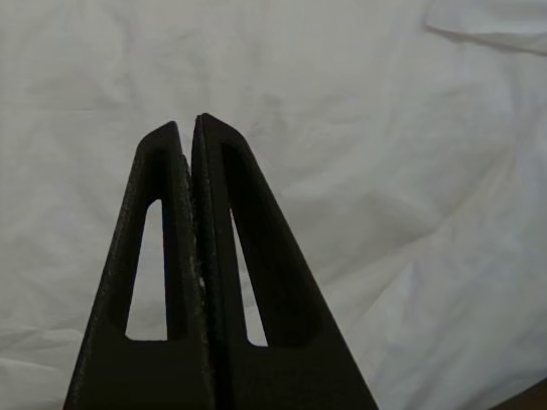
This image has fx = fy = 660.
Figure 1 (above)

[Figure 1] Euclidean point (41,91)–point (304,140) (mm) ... 188
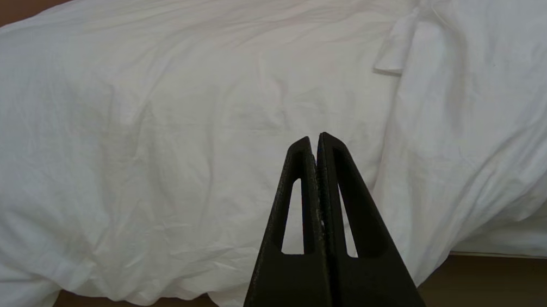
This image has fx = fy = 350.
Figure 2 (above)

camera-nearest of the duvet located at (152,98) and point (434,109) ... point (434,109)
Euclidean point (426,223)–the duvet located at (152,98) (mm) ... 390
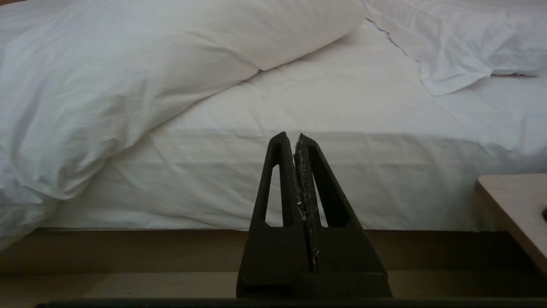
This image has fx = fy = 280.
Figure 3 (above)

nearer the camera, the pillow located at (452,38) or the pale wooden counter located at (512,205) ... pale wooden counter
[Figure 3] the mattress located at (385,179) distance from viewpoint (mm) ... 488
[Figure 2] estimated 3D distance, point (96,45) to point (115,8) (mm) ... 210
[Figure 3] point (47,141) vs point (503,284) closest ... point (47,141)
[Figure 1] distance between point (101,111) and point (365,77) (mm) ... 182
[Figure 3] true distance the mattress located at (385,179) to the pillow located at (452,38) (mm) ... 313
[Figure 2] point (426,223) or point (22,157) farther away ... point (22,157)
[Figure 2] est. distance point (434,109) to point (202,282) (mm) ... 382
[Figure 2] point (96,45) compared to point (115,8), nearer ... point (96,45)
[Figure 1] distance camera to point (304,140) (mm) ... 457
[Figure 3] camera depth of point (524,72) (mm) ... 537
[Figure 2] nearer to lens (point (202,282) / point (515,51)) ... point (515,51)
